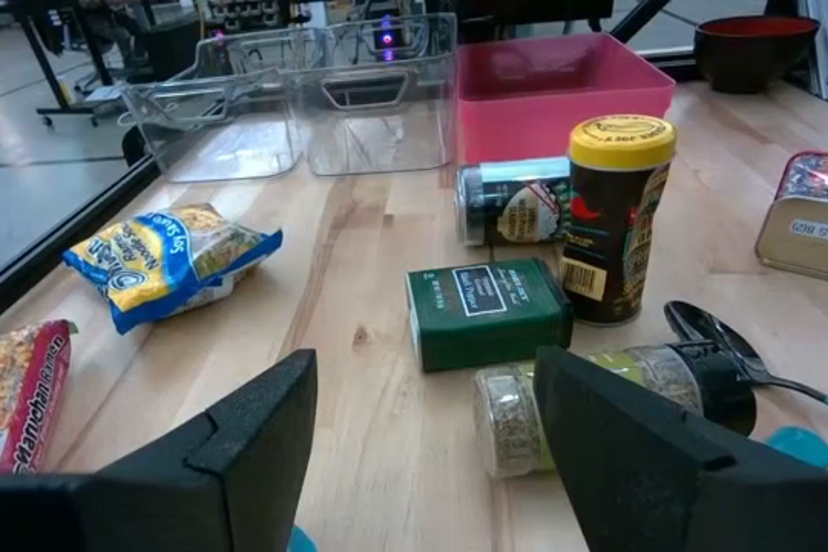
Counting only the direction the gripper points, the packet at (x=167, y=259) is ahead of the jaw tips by 21.9 cm.
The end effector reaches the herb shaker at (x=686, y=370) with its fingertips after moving 11.1 cm right, 4.5 cm down and 7.6 cm forward.
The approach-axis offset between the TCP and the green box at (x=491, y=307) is 14.4 cm.
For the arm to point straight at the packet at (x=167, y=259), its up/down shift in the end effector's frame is 4.4 cm down.
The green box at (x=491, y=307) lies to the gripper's right.
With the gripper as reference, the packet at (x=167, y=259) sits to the left.
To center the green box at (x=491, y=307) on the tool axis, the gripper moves 4.7 cm right and 4.7 cm down.
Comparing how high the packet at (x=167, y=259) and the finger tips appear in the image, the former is higher.
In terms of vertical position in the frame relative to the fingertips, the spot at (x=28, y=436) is further down.
